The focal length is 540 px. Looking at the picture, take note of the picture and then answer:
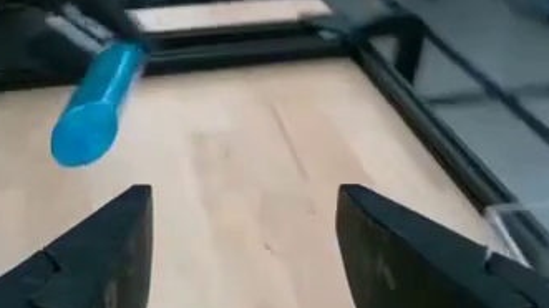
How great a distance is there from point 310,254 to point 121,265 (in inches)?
12.92

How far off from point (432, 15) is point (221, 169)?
8.535 ft

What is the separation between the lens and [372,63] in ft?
1.938

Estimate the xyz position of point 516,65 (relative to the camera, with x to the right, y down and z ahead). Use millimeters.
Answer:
(1011, -383, 2418)

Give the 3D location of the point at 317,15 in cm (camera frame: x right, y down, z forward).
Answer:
(5.1, -17.0, 66.1)

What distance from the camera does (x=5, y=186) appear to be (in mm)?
427

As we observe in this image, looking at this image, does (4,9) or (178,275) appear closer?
(4,9)

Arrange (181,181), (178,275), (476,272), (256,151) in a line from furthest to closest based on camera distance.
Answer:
(256,151), (181,181), (178,275), (476,272)

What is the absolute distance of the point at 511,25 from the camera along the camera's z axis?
2753mm

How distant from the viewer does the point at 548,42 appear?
2616 millimetres

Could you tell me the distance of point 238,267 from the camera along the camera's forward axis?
0.380m

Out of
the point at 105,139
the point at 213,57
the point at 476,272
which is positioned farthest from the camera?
the point at 213,57

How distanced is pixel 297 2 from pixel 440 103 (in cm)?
153.3

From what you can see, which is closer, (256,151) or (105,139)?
(105,139)

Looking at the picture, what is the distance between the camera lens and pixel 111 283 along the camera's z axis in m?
0.071

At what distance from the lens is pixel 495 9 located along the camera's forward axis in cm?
289.5

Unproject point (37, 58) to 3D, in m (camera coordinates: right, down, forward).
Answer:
(-0.117, -0.047, 0.248)

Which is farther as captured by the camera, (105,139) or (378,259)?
(105,139)

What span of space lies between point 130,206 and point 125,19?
0.183 m

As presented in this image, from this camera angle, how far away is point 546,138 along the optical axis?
6.594ft

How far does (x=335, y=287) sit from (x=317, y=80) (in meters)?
0.272

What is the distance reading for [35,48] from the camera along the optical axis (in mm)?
246

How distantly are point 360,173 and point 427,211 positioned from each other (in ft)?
0.203
